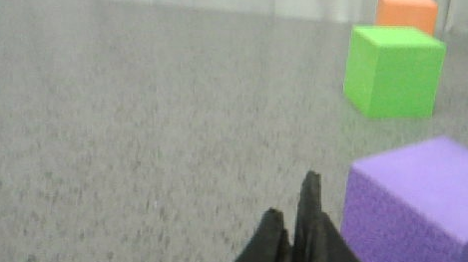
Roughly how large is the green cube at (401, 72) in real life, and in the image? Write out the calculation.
True size ≈ 8.1 cm
Endpoints: (346, 67), (438, 77)
Apparent size = √((438 − 346)² + (77 − 67)²) = 93 px
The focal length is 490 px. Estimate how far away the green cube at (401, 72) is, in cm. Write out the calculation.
Depth = focal length × true size ÷ apparent size = 490 × 8.1 ÷ 93 = 42.7 cm
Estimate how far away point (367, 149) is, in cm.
35.4
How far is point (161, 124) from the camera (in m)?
0.361
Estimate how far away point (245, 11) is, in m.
0.737
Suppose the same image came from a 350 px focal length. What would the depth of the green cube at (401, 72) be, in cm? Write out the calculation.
Depth = focal length × true size ÷ apparent size = 350 × 8.1 ÷ 93 = 30.5 cm
